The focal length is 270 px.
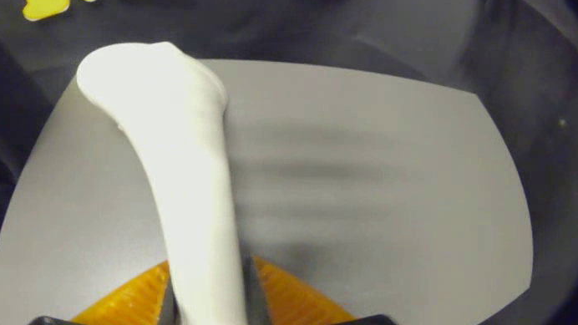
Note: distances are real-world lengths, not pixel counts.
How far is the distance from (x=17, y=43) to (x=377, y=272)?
699mm

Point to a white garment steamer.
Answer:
(182, 185)

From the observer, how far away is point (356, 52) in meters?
0.63

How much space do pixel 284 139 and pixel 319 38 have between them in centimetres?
47.0

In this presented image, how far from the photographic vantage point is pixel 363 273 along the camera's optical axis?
18.7 centimetres

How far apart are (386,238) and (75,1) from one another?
589mm

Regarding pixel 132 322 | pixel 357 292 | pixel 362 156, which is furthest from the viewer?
pixel 362 156

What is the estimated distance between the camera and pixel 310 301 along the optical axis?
0.10 m

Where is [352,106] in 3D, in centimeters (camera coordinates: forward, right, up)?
(28.2, 7.0, 6.7)

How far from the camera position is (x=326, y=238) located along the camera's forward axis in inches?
7.78

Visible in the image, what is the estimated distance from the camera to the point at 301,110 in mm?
264

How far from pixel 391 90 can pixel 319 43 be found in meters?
0.36

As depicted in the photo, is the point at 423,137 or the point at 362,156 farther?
the point at 423,137

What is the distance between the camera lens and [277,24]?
51.7 cm

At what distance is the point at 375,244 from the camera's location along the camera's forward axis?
0.20 metres

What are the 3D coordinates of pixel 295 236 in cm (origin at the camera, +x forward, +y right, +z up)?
(19.4, 0.6, -6.1)

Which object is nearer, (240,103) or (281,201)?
(281,201)

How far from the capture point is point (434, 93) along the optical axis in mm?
334

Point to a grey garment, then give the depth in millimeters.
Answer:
(386, 185), 235 millimeters
